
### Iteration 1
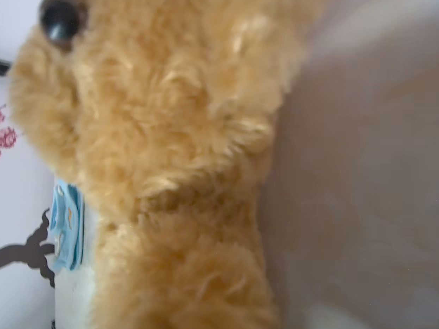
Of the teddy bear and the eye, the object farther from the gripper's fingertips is the eye.

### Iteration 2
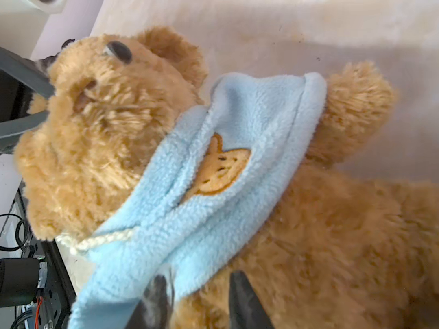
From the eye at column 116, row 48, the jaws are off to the right as seen in the photo.
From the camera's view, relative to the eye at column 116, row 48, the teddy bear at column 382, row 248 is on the right.
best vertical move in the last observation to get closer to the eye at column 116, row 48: up

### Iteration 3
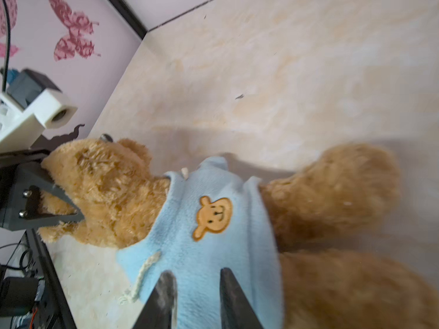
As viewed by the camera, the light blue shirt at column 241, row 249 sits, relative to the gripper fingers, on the right.
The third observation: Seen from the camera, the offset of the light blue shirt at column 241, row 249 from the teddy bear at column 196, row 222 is 29mm to the right, 11mm down and 22mm back.
